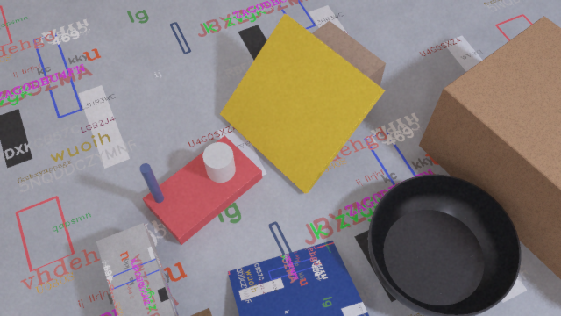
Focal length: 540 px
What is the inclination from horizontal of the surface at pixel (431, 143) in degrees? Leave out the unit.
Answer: 90
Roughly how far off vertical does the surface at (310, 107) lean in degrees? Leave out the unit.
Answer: 50
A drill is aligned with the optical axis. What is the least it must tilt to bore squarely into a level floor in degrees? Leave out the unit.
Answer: 29
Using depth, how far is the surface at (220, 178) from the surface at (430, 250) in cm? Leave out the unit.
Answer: 21.0
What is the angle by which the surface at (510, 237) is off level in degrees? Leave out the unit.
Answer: 84
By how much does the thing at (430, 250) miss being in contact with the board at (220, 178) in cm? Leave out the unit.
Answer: 11.8
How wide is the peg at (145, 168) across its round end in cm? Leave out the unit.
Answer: 0.9
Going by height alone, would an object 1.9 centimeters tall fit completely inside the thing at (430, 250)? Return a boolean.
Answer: true
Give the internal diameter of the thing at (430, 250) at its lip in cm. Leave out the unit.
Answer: 12.7
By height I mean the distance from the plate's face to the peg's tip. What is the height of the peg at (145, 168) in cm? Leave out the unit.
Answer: 6.2
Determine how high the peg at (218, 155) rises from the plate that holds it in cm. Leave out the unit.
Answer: 2.9
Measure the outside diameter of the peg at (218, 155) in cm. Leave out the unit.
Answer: 2.8
